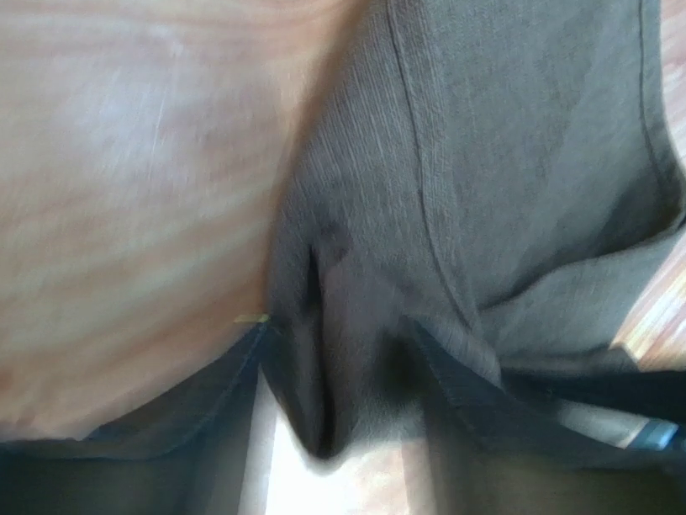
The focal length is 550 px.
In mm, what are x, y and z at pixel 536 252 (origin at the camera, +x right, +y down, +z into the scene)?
(84, -2, 235)

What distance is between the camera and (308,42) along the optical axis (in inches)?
5.66

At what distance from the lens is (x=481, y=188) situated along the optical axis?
202mm

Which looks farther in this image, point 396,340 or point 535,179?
point 535,179

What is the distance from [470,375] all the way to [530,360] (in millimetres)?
152

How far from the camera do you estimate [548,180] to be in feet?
0.753

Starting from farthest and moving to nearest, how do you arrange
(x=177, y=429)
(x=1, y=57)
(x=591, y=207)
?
(x=591, y=207)
(x=1, y=57)
(x=177, y=429)

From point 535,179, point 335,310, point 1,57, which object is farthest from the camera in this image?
point 535,179

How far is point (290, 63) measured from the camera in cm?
14.2

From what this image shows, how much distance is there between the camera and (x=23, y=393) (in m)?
0.120

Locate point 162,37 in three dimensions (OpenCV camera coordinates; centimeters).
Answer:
(-4.0, -4.9, 12.1)

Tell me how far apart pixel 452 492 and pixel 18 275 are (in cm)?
9.6

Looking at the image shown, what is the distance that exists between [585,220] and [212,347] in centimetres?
19.0

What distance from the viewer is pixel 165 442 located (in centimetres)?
6.7

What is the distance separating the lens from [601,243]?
26.8 cm

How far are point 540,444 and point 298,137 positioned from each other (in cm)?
10.6

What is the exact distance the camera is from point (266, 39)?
136mm

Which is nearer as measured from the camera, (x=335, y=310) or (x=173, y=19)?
(x=173, y=19)

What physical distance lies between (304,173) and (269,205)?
1.4 cm

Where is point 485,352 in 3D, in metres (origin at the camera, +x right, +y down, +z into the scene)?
(0.057, 0.038, 0.218)

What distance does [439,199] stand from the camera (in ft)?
0.614

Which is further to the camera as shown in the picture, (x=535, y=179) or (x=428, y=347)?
(x=535, y=179)

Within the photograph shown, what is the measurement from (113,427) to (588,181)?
0.767ft
